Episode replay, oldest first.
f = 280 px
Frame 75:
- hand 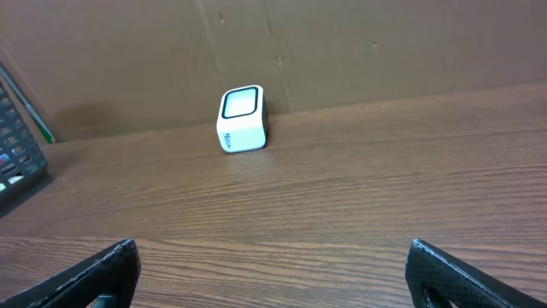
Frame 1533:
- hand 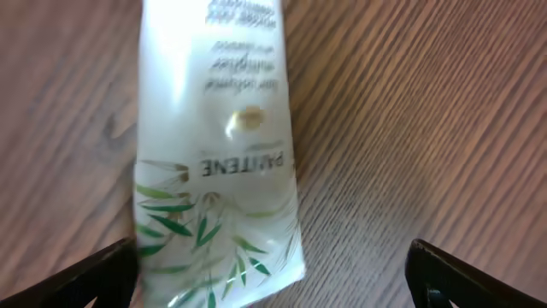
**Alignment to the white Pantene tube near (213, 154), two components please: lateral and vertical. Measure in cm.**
Left by 2.0 cm, up by 3.0 cm.

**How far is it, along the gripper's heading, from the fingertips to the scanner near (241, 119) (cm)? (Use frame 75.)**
42.3 cm.

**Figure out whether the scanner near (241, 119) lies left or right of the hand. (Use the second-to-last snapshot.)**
Left.

